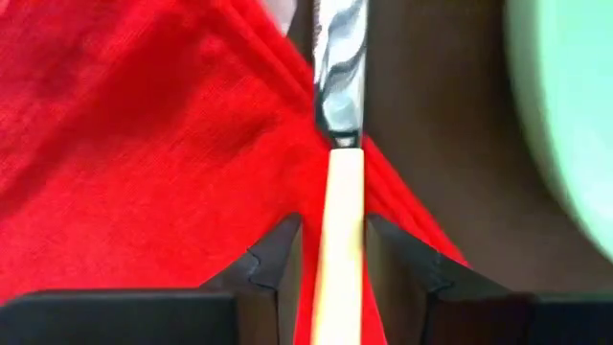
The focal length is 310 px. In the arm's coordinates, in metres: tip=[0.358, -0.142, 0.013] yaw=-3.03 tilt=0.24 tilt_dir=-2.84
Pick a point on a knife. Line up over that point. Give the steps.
Knife: at (341, 182)
Where the gripper would land: (337, 229)
Error right in the image ≈ 0.000 m
Error up in the image ≈ 0.019 m
Image right, in the arm's axes = (cos(yaw), sin(yaw)) = (cos(-3.03), sin(-3.03)) = (-0.994, -0.111)
Image up, in the arm's axes = (-sin(yaw), cos(yaw)) = (0.111, -0.994)
Move = error right × image right + error up × image up = 0.000 × (-0.994, -0.111) + 0.019 × (0.111, -0.994) = (0.002, -0.019) m
Target = tip + move = (0.358, -0.142) + (0.002, -0.019) = (0.360, -0.161) m
Distance to move = √(0.002² + (-0.019)²) = 0.019 m
Lined up already (within 0.02 m)? 0.019 < 0.02, so yes
